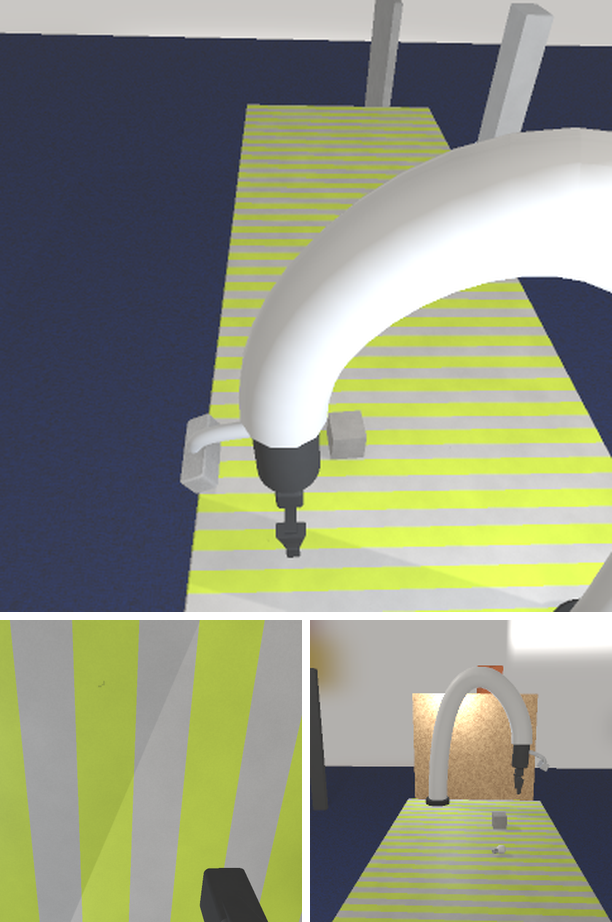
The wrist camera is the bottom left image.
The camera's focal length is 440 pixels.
> How far is the point at column 114, row 805 from where the picture was taken (centimeters)? Tell me briefly.
Approximately 18.5 cm.
> Find the depth of the point at column 140, row 728. I need it in centimeters. Tell me briefly.
Maybe 16.9 cm.
> How much distance separates the camera from the point at column 159, row 818 (centimeters)? Tell me briefly.
The depth is 19.1 cm.
> Need to know the nearer one: the point at column 204, row 665 or the point at column 168, row 801. Tell me briefly.
That's the point at column 204, row 665.
> Camera-to-point at column 90, row 761 range (centimeters)? Tell me briefly.
17.4 cm.
> What's the camera's distance to the point at column 272, row 676 (centimeters)? Tell me briefly.
Looks like 16.6 cm.
